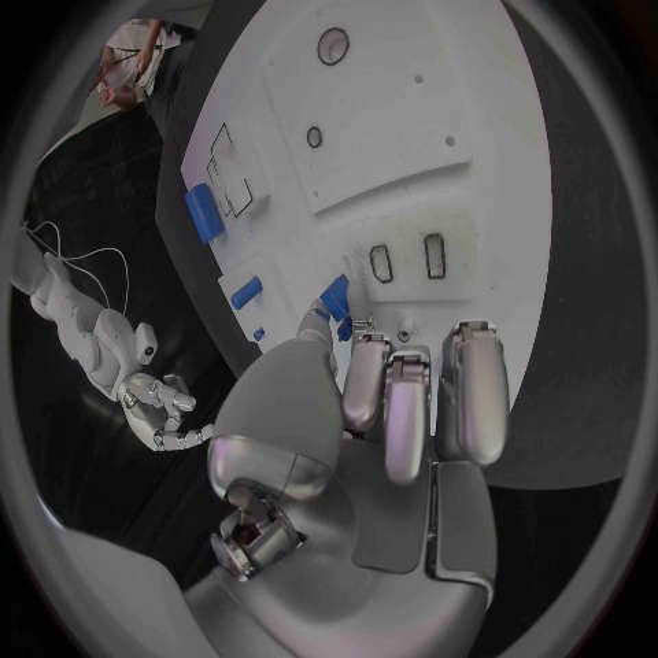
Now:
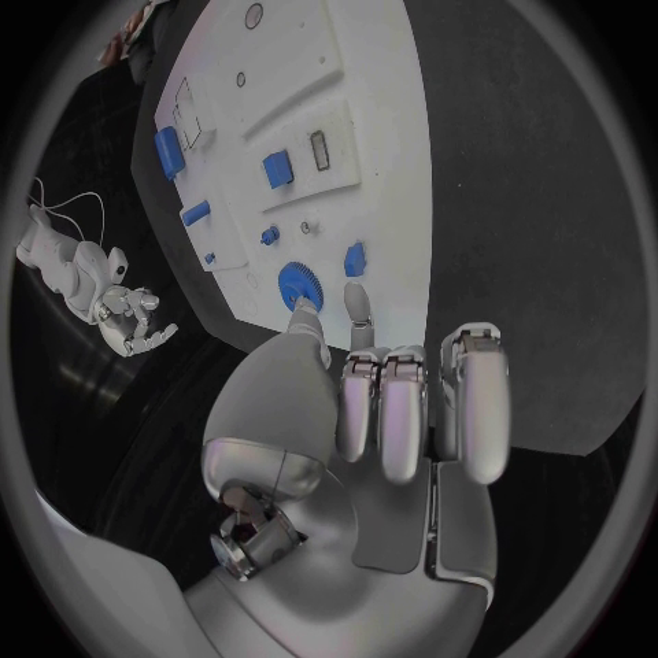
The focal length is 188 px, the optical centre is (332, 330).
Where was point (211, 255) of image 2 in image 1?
[260, 331]
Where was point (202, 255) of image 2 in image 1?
[249, 332]
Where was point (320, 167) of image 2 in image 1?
[431, 275]
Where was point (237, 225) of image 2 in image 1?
[298, 307]
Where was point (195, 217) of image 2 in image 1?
[245, 298]
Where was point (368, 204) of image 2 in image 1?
[476, 316]
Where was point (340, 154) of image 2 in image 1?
[460, 265]
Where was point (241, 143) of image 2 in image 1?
[310, 218]
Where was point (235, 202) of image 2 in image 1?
[296, 283]
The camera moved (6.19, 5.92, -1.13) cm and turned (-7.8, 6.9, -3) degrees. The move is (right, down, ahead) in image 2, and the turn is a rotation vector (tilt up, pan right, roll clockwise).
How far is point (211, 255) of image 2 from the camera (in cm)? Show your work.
In image 1: (260, 331)
Lens distortion: too large to triangulate
Depth by eye ≈ 25.3 cm
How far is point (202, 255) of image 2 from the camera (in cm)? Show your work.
In image 1: (249, 332)
Lens distortion: too large to triangulate
Depth by eye ≈ 27.9 cm
